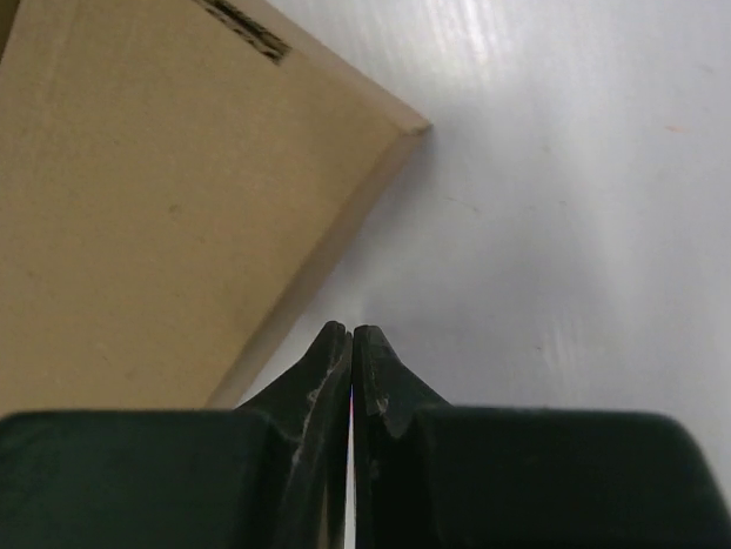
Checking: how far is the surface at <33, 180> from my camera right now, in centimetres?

It's roughly 12 centimetres from the lens.

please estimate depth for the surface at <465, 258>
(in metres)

It's 0.16 metres away.

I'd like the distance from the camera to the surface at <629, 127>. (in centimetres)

13 centimetres.

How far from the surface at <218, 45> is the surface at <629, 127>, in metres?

Looks like 0.11 metres.

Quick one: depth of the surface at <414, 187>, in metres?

0.15 metres.

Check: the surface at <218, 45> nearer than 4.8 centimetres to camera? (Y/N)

N.

